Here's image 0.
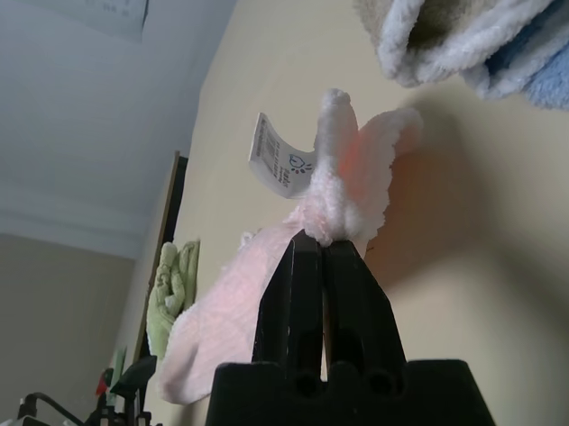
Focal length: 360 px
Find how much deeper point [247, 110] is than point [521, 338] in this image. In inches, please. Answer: Roughly 18.0 inches
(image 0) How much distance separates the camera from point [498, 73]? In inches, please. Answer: Roughly 4.6 inches
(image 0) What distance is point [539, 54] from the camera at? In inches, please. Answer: Roughly 4.2 inches
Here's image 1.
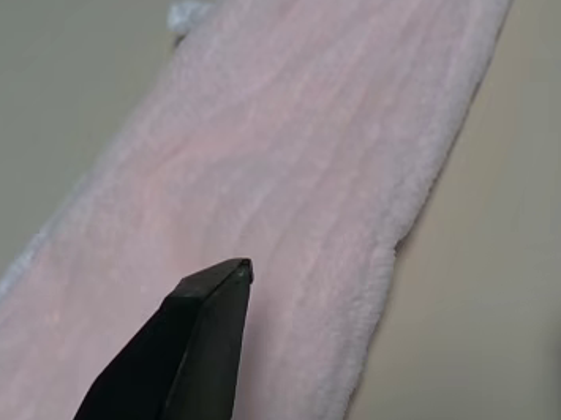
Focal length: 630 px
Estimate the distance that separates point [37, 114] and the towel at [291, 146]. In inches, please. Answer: Roughly 5.6 inches
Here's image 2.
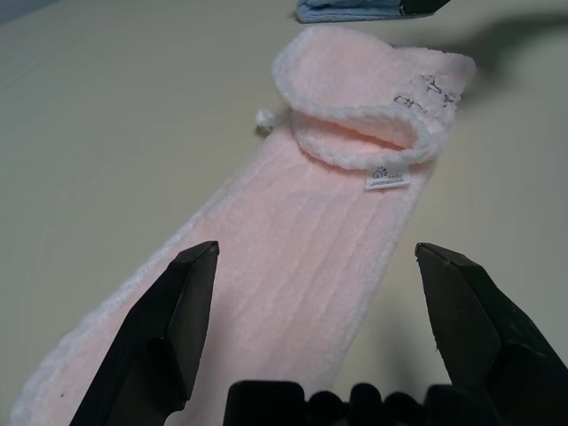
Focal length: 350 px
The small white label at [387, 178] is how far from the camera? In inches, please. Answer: Roughly 8.8 inches
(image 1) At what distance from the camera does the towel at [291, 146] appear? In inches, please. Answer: Roughly 7.8 inches
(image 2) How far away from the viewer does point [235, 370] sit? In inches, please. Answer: Roughly 6.5 inches
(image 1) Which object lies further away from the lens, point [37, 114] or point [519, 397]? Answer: Point [37, 114]
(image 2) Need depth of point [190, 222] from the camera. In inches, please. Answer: Roughly 9.3 inches
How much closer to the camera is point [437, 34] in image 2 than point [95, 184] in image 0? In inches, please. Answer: 65.3 inches
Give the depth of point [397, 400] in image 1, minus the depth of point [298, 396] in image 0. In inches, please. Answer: 3.7 inches
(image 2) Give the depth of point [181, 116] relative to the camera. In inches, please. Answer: Roughly 13.3 inches
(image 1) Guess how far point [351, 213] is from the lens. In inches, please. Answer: Roughly 7.2 inches
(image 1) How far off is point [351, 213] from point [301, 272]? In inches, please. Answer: Roughly 0.9 inches
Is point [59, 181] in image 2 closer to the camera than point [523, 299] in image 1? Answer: No
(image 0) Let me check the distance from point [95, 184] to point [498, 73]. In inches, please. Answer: Roughly 87.9 inches
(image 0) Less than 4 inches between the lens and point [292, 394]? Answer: Yes
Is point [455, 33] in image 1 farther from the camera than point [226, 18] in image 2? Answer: No
